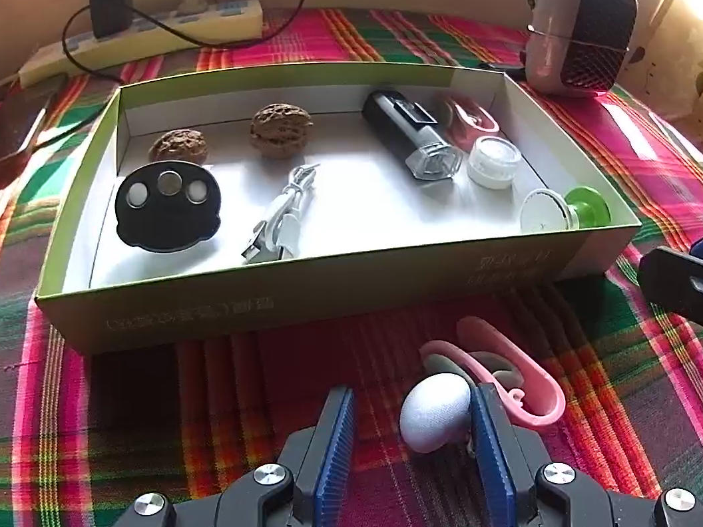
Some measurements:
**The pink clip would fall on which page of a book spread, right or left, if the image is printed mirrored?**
Left

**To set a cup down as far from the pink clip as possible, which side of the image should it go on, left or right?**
Left

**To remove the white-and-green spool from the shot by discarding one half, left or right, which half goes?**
Right

